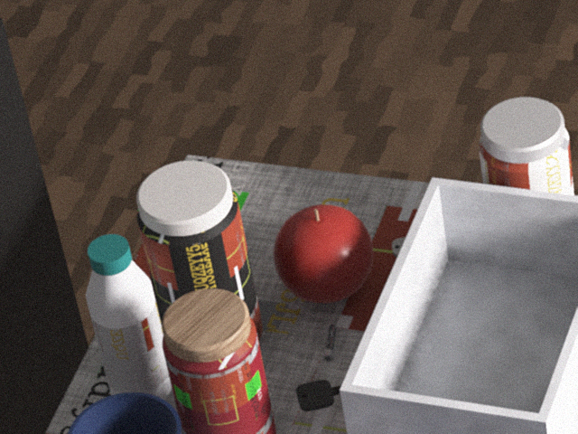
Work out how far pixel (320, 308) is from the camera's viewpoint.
6.6 ft
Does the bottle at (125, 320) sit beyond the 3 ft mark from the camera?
Yep
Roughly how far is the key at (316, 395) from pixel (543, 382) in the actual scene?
0.5 ft
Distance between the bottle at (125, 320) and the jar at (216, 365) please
0.4 ft
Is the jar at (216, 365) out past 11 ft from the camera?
Nope
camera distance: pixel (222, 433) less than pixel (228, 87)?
Yep
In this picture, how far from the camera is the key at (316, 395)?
6.4 ft
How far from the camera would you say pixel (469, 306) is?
6.6 ft
